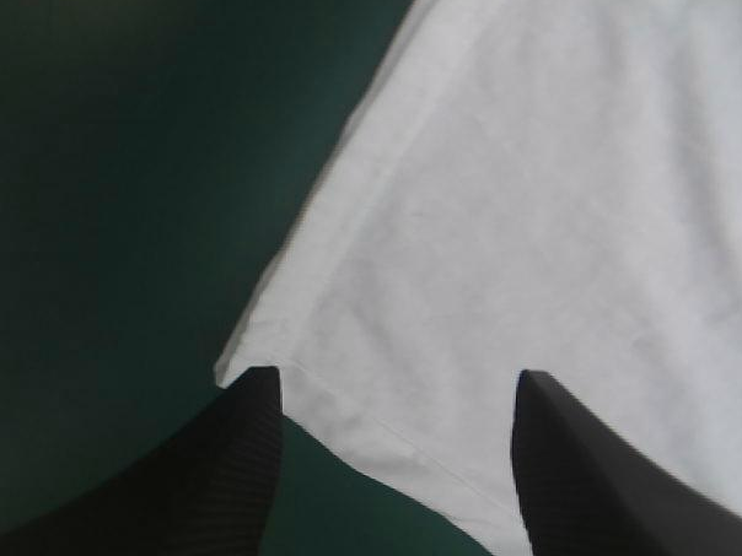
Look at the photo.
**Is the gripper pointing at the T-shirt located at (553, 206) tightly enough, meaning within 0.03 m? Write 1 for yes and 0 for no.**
0

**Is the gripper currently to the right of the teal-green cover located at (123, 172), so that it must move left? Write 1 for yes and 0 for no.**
1

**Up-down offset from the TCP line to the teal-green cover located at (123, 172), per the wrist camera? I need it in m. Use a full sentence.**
The up/down offset of the teal-green cover located at (123, 172) from the tool axis, in the end effector's frame, is 0.024 m up.

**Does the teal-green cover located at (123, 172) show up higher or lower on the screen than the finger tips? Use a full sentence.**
The teal-green cover located at (123, 172) is higher in the picture.

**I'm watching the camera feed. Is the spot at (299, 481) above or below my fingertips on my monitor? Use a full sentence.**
In the photo, the spot at (299, 481) is below the fingertips.

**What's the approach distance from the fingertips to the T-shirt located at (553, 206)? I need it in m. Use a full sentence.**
The T-shirt located at (553, 206) lies ahead of the gripper tips, along the gripper axis, by 0.095 m.

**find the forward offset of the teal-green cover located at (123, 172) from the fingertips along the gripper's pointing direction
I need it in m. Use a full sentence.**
Moving straight along its axis, the tool tip reaches the level of the teal-green cover located at (123, 172) after 0.106 m.

